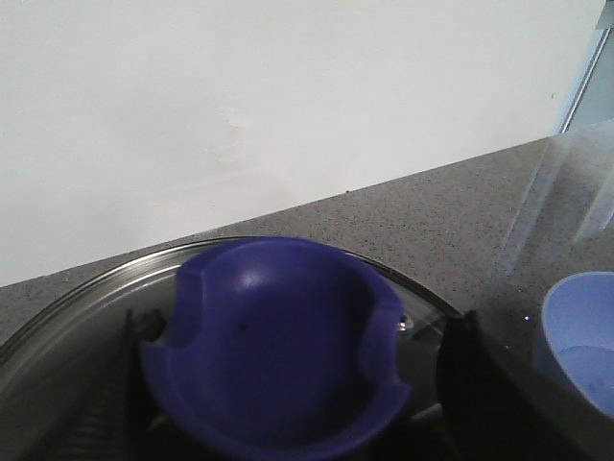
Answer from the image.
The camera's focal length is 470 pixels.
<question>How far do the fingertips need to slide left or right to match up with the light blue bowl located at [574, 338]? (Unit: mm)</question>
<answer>right: 187mm</answer>
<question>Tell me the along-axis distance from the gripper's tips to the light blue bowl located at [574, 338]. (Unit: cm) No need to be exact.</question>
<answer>18cm</answer>
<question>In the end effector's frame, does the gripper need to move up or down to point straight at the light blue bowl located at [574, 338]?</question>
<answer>down</answer>
